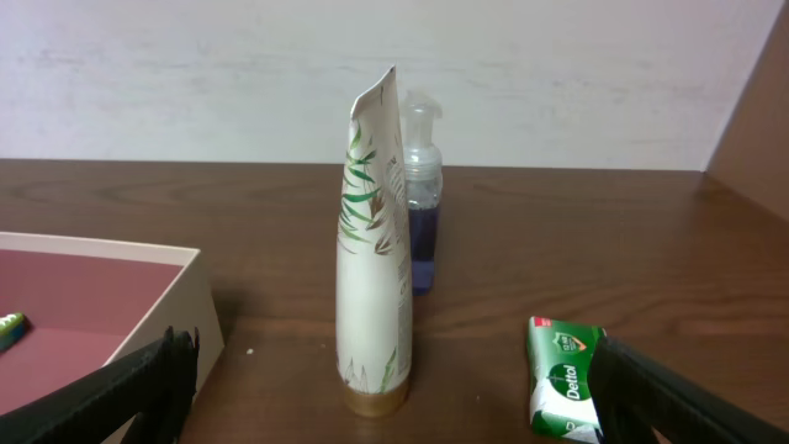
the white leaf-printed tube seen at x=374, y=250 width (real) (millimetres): 37
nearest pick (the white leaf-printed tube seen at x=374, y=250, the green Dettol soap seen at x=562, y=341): white leaf-printed tube
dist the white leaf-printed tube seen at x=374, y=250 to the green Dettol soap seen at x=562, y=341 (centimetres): 18
